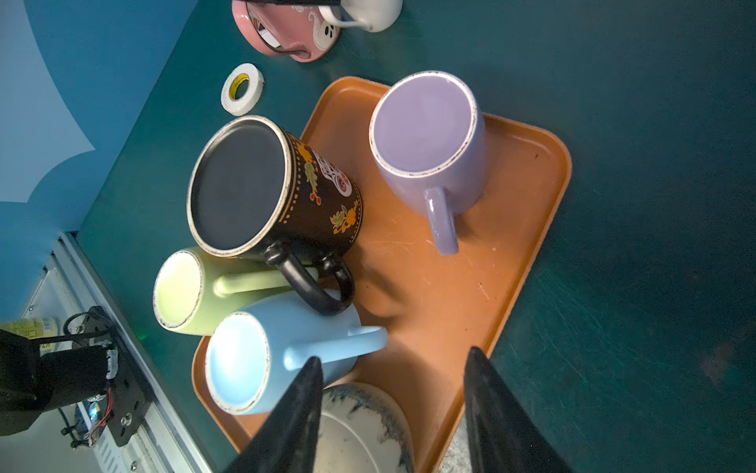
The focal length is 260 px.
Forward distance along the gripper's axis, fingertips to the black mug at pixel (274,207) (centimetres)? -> 10.3 centimetres
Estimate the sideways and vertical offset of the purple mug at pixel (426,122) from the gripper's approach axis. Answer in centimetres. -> 3.0 centimetres right; 6.4 centimetres up
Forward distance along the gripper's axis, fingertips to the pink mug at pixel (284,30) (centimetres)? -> 28.8 centimetres
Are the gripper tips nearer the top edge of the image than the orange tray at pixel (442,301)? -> no
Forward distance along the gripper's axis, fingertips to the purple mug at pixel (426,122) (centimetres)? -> 12.2 centimetres
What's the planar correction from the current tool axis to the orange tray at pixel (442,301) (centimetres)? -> 5.5 centimetres right; 7.6 centimetres down
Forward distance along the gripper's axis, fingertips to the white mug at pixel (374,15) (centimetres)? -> 30.1 centimetres
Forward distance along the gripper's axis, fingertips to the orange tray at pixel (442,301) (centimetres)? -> 11.8 centimetres
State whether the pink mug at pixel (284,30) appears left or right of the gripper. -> left
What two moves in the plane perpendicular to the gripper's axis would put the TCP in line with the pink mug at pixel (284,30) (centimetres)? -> 10.8 centimetres left; 13.3 centimetres up
